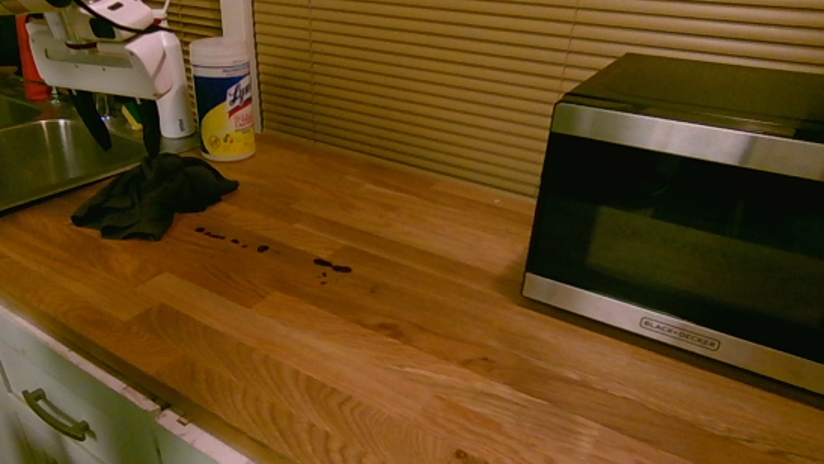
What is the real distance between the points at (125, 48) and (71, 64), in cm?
11.2
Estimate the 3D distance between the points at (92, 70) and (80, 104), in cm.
7.8
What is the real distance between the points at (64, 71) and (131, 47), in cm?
14.1
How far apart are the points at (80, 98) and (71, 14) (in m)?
0.145
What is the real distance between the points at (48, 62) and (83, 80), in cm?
5.4
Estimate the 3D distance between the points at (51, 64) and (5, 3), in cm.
18.3
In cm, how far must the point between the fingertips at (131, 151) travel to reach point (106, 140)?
4.2
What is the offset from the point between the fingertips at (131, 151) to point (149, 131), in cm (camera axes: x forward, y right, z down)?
-5.2, 4.3, -1.6
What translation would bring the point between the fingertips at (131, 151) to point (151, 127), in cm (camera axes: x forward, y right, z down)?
-5.2, 4.5, -2.2
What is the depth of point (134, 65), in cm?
72.2
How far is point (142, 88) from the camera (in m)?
0.741
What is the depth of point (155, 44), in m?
0.721
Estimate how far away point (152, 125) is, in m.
0.802
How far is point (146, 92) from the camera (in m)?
0.742
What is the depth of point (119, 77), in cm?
74.5
